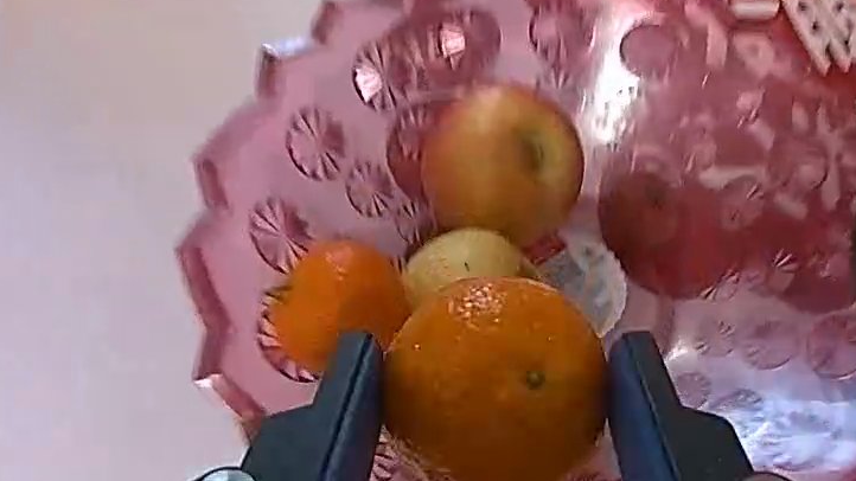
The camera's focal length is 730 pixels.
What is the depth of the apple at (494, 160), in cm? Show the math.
Actual span ~ 6.2 cm
Endpoints: (425, 143), (581, 183)
Span in pixels = sqrt((581 - 425)**2 + (183 - 143)**2) = 161 px
Depth = focal length * actual span / span in pixels = 730 * 6.2 / 161 = 28.1 cm
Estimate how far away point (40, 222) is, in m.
0.30
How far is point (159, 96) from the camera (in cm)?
34.6
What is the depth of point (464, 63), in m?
0.32
